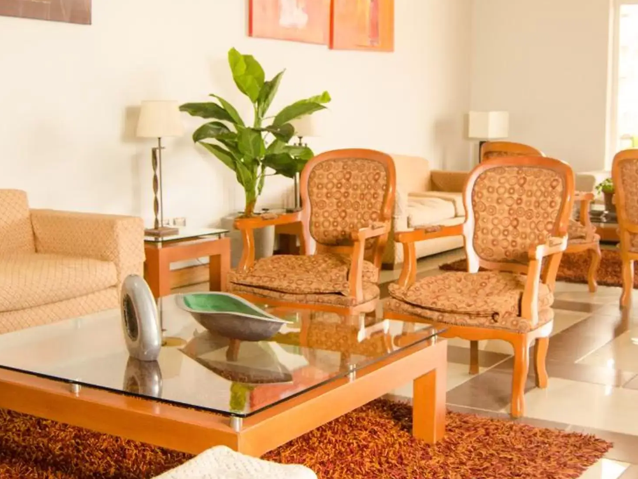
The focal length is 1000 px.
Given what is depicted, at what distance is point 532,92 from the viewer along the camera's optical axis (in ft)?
34.0

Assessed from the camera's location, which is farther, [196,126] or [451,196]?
[451,196]

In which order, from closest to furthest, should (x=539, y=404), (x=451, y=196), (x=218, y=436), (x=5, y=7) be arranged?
(x=218, y=436), (x=539, y=404), (x=5, y=7), (x=451, y=196)

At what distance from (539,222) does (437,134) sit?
17.7 ft

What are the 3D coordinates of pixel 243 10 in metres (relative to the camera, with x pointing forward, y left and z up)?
(7.14, 0.54, 1.64)

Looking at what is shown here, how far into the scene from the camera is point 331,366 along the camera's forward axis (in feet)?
10.7

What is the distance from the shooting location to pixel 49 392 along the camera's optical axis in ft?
10.0

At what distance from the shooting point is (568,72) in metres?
10.2

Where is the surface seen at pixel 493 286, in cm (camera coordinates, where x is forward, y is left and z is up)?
(442, -77, -21)

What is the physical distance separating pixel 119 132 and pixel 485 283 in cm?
280

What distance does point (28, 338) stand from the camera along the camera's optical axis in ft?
12.0

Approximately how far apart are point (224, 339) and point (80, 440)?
0.67m

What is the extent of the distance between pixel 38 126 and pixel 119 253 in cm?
111

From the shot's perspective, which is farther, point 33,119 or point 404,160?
point 404,160

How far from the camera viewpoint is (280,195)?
7.66 m

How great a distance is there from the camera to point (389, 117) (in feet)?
29.7

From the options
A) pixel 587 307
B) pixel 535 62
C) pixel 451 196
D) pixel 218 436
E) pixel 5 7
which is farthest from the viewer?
pixel 535 62

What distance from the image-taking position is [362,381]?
3.24m

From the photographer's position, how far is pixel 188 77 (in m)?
6.72

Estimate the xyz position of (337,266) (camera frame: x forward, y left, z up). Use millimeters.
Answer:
(4996, -93, -135)

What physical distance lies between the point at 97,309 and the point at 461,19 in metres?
6.50

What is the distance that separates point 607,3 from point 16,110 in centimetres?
652

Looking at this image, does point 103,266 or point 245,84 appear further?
point 245,84
